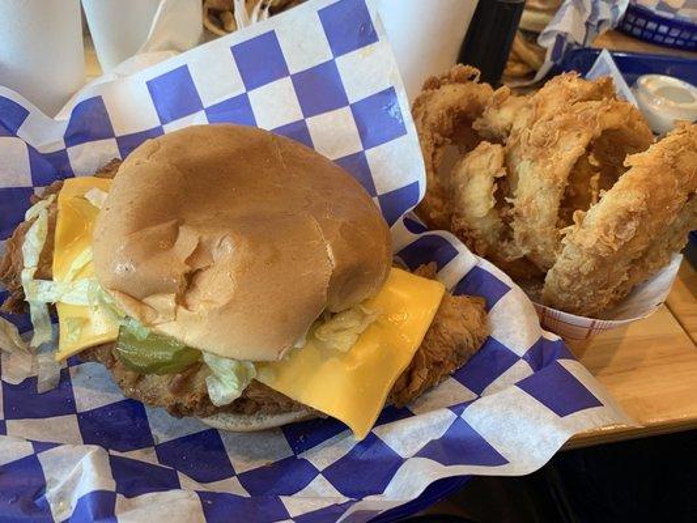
far object point [674, 364] vs the green pickle slice seen at [153, 352] = point [674, 364]
the onion ring seen at [559, 165] camera depth (millimetres) = 454
the onion ring seen at [559, 165] distance from the green pickle slice seen at [153, 352] (millimetres) = 185
the sesame-free bun crust seen at [237, 241] compared to point [340, 62], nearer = sesame-free bun crust seen at [237, 241]
point [675, 178] camera distance (millimetres) = 447
viewer distance to point [634, 237] (millimetres) = 446
